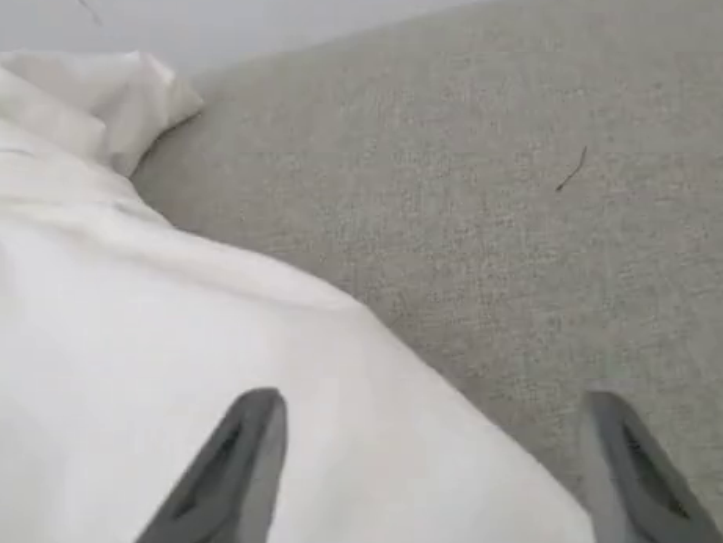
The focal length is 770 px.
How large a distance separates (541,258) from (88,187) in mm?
146

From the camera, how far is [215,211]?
293 millimetres

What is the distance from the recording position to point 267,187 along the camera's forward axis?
0.29 meters

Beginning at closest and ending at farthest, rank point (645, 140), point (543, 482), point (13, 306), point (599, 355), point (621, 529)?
point (621, 529), point (543, 482), point (599, 355), point (13, 306), point (645, 140)

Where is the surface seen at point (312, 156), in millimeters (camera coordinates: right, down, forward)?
(-18, -44, 302)

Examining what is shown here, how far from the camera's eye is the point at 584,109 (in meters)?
0.27

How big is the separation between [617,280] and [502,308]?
1.30 inches

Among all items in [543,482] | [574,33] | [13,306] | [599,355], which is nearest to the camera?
[543,482]

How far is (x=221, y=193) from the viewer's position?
0.30 meters

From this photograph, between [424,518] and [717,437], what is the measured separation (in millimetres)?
81

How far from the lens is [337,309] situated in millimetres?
183

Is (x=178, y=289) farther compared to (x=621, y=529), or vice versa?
(x=178, y=289)

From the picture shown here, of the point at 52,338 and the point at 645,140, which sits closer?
the point at 52,338

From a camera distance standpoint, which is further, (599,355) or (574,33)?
(574,33)

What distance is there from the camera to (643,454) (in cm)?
9.2

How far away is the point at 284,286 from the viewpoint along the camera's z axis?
0.641 feet

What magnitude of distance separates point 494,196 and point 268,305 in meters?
0.10

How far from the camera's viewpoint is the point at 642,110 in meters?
0.26

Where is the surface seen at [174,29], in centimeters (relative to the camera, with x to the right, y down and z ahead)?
(-11.9, -15.6, 52.2)

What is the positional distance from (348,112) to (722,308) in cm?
17.5

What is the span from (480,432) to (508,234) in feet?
0.33

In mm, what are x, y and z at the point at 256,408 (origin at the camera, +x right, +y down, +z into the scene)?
(-14, 18, 104)

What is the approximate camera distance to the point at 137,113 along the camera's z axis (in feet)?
1.08
